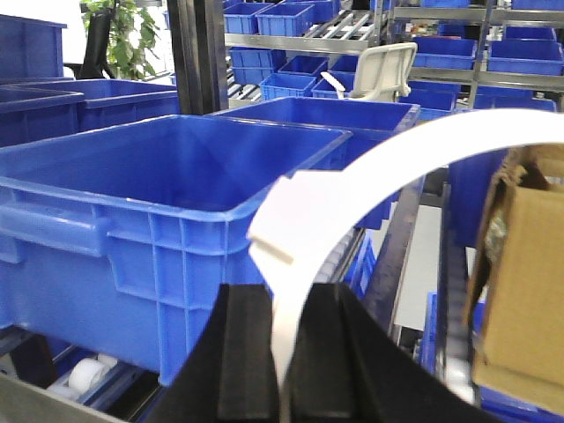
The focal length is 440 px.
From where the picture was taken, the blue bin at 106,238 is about 335 mm away.
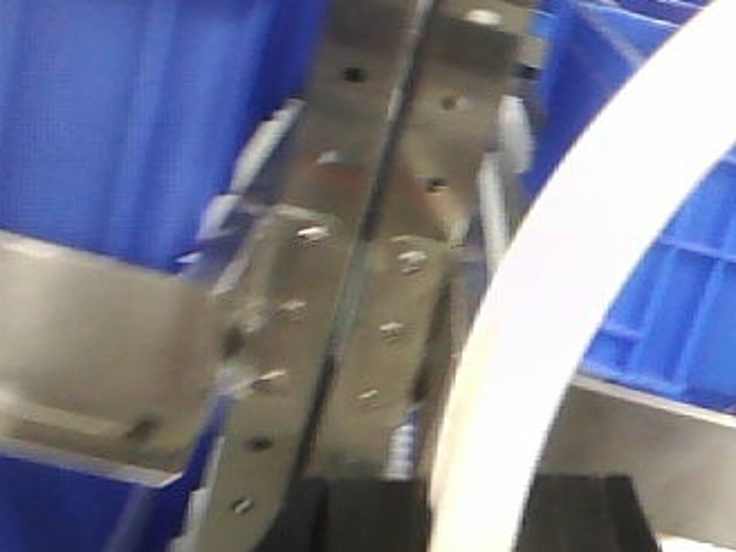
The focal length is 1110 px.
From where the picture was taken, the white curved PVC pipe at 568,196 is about 97 mm away.
